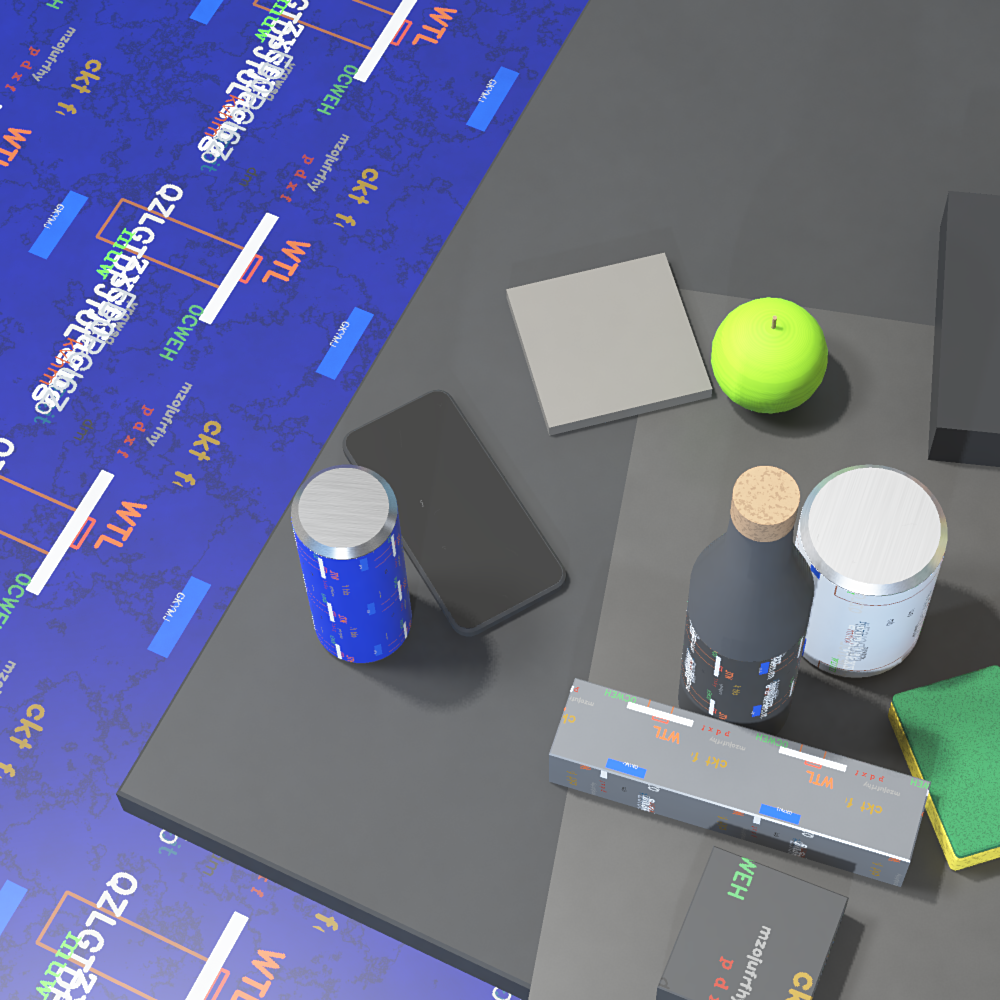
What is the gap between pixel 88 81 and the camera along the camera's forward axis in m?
2.57

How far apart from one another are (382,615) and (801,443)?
26.9cm

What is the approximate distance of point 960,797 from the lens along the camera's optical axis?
1232 mm

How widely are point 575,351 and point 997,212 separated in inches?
10.03

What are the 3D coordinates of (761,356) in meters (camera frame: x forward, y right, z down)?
(1.321, 0.143, -0.078)

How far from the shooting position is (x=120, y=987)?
2108 mm

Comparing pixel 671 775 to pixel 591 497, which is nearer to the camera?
pixel 671 775

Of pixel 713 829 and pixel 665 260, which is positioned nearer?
pixel 713 829

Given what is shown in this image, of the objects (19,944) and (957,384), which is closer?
(957,384)

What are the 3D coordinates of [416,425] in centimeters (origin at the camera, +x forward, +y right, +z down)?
(136.1, -4.7, -4.2)

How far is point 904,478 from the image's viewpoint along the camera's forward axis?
1222mm

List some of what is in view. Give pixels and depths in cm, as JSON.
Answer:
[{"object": "phone", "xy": [457, 513], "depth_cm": 133.4}]

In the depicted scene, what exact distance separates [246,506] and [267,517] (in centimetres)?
2.4

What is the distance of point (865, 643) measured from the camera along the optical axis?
1.25 meters

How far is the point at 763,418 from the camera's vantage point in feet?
4.49

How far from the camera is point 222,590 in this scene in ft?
7.50

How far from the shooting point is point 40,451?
2.36 metres

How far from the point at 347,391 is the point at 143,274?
10.01 inches
